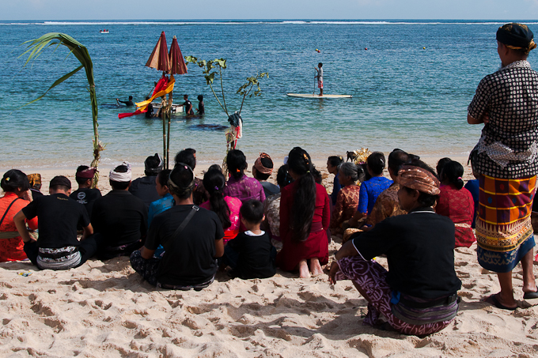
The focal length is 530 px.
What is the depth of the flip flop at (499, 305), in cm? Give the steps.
Opposite edges: (487, 296), (514, 310)
Physical size ≈ 21.1 cm
Apparent size = √((514 - 487)² + (310 - 296)²) = 30 px
Depth = focal length × physical size / apparent size = 530 × 21.1 / 30 = 372.8 cm
